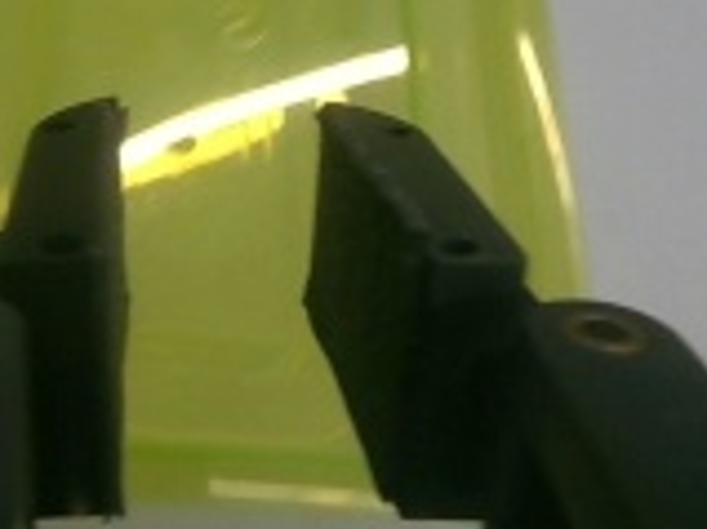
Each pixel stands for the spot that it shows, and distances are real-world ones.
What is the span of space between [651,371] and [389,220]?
0.087 ft

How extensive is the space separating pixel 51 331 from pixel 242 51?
0.135 metres

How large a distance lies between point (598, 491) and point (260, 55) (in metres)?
0.154

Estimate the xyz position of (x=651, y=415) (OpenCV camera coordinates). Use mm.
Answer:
(21, 11, 75)

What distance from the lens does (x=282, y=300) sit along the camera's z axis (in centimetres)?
19.2

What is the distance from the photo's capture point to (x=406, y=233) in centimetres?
9.0

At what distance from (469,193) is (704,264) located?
6.09 inches

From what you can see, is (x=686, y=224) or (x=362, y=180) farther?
(x=686, y=224)

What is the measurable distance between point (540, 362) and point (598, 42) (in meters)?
0.182

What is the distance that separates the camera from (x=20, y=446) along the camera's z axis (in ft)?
0.205

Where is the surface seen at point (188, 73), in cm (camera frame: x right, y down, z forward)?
(-3.5, -4.0, 19.9)

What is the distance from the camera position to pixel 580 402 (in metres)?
0.076

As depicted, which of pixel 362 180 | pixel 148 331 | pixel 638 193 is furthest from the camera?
pixel 638 193

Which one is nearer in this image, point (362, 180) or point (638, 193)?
point (362, 180)

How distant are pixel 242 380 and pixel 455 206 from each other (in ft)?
0.321

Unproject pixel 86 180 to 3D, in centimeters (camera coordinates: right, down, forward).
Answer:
(-2.7, -0.8, 9.4)

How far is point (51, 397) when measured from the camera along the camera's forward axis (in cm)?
8.2

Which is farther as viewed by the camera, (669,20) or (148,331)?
(669,20)

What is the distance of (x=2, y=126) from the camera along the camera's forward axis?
0.178 m

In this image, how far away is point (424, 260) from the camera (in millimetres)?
87

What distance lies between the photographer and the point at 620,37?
0.250 metres

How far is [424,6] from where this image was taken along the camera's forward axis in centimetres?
22.8

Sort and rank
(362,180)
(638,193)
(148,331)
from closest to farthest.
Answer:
1. (362,180)
2. (148,331)
3. (638,193)
